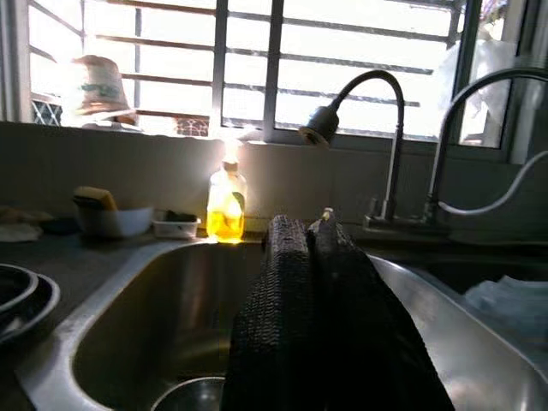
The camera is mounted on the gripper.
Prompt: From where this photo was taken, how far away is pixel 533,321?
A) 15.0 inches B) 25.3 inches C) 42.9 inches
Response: A

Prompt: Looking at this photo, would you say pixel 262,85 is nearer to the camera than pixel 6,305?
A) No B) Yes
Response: A

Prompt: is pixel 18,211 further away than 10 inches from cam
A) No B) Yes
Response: B

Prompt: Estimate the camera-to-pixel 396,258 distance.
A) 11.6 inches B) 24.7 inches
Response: B

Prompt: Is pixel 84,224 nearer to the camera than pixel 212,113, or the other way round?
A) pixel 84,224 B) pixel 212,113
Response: A

